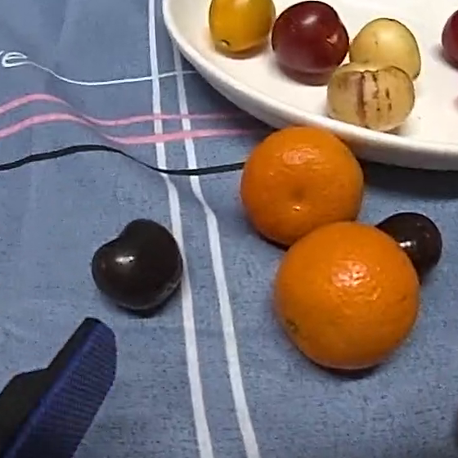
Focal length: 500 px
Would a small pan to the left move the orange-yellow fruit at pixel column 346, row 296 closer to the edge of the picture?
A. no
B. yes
B.
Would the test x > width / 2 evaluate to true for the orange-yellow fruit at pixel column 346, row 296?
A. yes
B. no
A.
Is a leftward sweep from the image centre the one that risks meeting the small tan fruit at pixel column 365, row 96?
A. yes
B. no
B.
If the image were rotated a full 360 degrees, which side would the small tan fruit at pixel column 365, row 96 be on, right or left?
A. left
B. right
B.
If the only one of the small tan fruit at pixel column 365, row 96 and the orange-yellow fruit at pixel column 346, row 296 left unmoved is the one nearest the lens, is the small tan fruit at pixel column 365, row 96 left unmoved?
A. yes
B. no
B.
